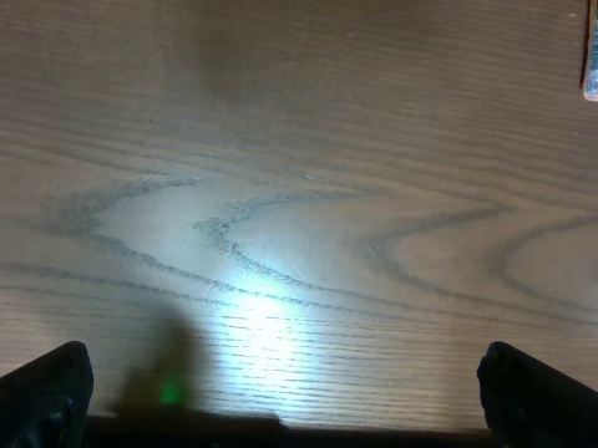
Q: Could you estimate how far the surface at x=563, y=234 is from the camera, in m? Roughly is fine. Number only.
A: 0.31
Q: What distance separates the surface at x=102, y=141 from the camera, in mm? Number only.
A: 245
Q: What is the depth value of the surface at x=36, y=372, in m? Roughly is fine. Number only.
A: 0.08
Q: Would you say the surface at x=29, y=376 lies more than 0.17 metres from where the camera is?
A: Nope
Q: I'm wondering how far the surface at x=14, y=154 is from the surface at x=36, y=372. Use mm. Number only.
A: 215
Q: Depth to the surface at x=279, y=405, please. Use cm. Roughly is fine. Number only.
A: 32
